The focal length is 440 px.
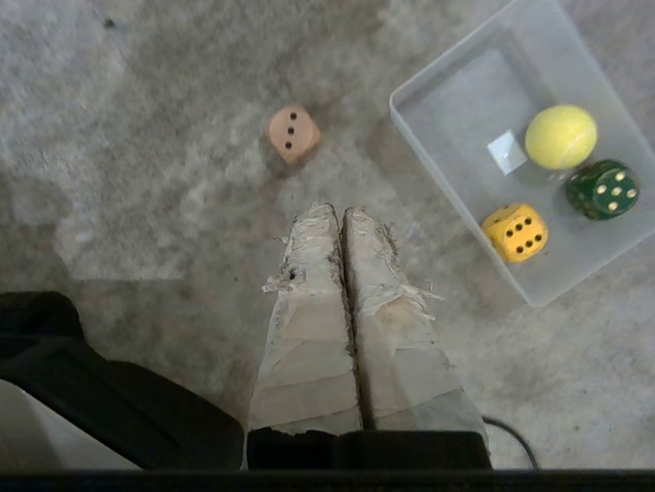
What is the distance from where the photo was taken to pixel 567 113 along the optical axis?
450 mm

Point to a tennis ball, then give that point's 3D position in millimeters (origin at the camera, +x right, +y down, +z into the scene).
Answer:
(561, 136), at (234, -110, 451)

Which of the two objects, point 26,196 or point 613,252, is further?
point 26,196

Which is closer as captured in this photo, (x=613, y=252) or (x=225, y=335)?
(x=613, y=252)

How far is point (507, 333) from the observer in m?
0.542

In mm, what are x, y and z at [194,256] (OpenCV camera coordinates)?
(-161, 13, 520)

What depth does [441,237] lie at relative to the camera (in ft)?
1.711

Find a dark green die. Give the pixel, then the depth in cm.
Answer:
[602,188], 46.4 cm

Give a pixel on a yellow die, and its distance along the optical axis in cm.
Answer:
(515, 231), 46.8 cm

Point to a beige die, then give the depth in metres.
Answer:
(293, 132), 0.455 metres

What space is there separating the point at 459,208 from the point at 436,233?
0.164 feet

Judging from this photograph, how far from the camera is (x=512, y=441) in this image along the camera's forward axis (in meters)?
0.563

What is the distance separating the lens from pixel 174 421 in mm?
370

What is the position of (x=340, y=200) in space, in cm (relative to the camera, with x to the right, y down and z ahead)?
(1.4, -5.3, 51.3)

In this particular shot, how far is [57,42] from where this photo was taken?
48.0cm

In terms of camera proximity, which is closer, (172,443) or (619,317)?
(172,443)

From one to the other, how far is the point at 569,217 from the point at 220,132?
414 millimetres

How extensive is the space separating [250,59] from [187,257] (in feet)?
0.788

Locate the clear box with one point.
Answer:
(443, 89)

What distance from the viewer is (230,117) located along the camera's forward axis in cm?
49.7

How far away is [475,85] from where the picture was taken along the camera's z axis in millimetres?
495

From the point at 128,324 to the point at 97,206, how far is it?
150 millimetres
